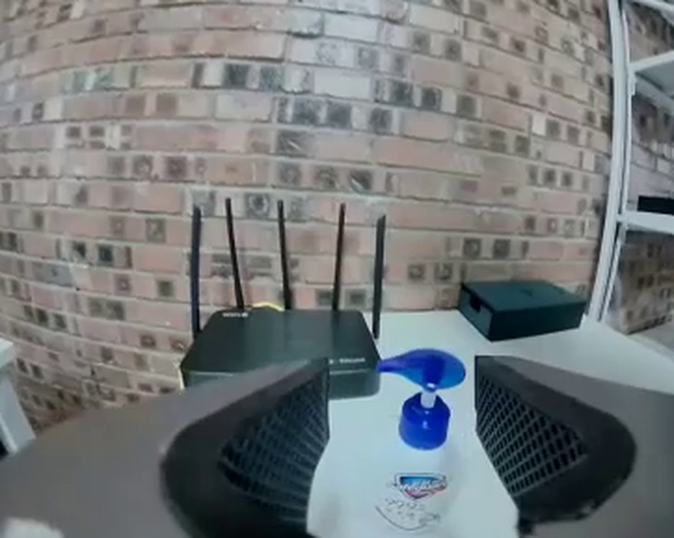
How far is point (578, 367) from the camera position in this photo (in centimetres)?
34.5

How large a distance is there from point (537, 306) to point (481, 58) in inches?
21.19

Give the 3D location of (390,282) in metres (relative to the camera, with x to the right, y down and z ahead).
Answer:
(0.108, 0.028, 0.576)

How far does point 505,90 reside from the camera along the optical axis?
461mm

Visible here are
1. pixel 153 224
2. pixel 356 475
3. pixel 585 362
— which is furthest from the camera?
pixel 153 224

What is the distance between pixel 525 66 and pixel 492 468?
0.755 metres

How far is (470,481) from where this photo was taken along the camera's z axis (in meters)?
0.222

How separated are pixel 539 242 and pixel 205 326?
0.708 meters

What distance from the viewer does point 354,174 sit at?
51.3 cm

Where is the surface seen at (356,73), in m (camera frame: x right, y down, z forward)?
(0.022, -0.369, 0.457)

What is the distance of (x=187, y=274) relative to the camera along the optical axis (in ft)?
1.835

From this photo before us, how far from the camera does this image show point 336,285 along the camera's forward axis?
498 mm

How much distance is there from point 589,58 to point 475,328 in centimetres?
78.7

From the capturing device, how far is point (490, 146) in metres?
0.499

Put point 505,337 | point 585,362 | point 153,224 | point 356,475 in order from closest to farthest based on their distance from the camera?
1. point 356,475
2. point 585,362
3. point 505,337
4. point 153,224

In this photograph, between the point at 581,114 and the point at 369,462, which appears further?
the point at 581,114

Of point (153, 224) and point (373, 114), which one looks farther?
point (153, 224)

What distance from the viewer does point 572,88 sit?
451mm

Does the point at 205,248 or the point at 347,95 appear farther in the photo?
the point at 205,248

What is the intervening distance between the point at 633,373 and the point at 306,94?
2.497 feet

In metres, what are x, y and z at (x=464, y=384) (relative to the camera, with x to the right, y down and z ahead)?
(0.169, 0.167, 0.357)

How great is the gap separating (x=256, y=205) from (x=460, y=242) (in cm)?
42.3

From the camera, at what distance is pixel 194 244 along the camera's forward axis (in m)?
0.405
